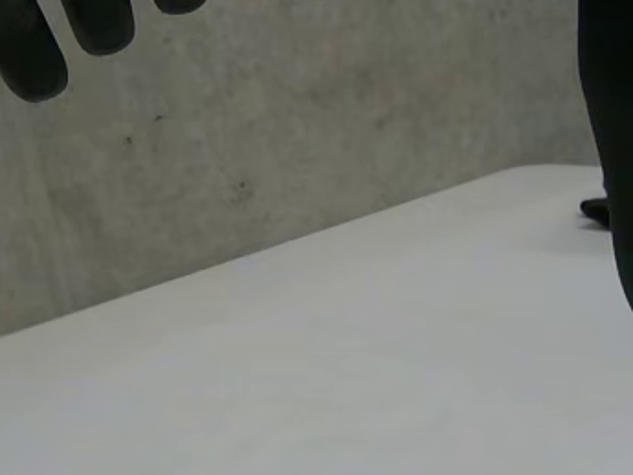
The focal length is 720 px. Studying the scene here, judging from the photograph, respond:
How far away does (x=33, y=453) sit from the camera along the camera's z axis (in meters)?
0.42

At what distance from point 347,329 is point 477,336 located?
0.327 ft

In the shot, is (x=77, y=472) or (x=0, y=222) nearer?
(x=77, y=472)

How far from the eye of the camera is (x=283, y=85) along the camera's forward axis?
2.647 feet

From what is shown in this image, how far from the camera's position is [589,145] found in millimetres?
1102

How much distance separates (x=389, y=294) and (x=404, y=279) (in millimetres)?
35

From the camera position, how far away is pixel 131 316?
658 millimetres

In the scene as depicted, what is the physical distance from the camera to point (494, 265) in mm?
609

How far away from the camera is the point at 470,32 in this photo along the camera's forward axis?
944mm

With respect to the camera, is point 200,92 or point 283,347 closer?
point 283,347

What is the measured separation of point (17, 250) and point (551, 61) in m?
0.76

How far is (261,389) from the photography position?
45.4cm

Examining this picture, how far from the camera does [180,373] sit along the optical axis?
506 mm

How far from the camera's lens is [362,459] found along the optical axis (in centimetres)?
35.6

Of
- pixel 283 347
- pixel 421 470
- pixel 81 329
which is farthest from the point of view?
pixel 81 329

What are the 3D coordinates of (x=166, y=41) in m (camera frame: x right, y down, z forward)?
(-0.152, -0.198, 0.728)

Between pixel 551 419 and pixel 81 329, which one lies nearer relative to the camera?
pixel 551 419

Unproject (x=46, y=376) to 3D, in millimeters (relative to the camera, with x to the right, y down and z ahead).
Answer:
(-208, 107, 550)

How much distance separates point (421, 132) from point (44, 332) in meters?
0.51

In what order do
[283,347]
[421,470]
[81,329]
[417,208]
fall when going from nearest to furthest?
1. [421,470]
2. [283,347]
3. [81,329]
4. [417,208]

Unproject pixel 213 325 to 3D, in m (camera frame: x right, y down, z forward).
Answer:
(-0.084, 0.072, 0.589)

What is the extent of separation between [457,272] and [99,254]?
1.163 ft

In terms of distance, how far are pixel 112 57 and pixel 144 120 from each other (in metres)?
0.07
